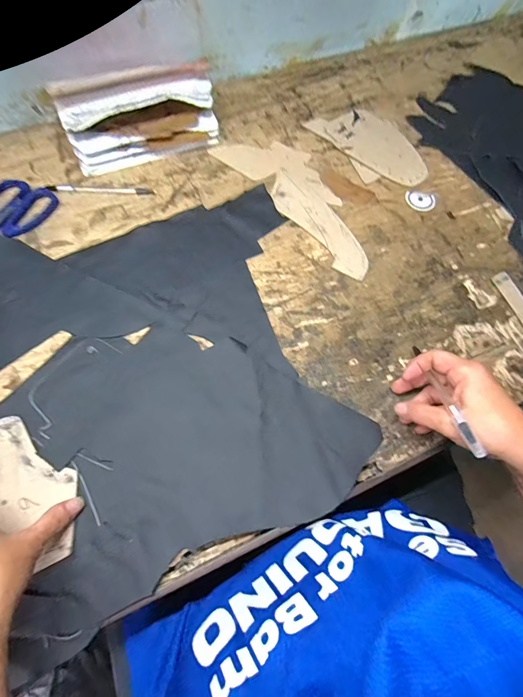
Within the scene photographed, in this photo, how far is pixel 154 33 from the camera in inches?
20.63

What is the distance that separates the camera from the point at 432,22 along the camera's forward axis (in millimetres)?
677

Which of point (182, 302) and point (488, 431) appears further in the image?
point (182, 302)

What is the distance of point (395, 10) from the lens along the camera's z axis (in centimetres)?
62.8

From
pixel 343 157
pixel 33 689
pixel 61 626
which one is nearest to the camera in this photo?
pixel 61 626

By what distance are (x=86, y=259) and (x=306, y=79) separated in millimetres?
468

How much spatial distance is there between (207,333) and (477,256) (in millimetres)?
359

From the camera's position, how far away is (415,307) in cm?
43.6

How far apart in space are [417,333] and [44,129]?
0.576 metres

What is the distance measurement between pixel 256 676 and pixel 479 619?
145 millimetres

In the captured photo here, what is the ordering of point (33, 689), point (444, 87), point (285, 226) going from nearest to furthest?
1. point (285, 226)
2. point (444, 87)
3. point (33, 689)

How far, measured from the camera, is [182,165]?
512mm

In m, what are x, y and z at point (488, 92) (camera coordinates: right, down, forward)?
(0.365, -0.410, 0.594)

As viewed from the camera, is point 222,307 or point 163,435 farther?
point 222,307

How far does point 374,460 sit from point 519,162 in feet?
1.594

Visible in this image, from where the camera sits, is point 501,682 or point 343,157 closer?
point 501,682

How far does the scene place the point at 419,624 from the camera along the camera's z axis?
195 millimetres

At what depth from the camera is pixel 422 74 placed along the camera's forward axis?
0.623 m

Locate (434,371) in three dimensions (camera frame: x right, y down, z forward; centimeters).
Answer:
(16.2, 2.1, 34.8)

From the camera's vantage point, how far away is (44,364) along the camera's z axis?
385 millimetres

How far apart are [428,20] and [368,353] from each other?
26.52 inches

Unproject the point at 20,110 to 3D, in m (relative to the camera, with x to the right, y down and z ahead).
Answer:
(-0.340, -0.336, 0.524)

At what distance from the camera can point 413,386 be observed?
379 millimetres
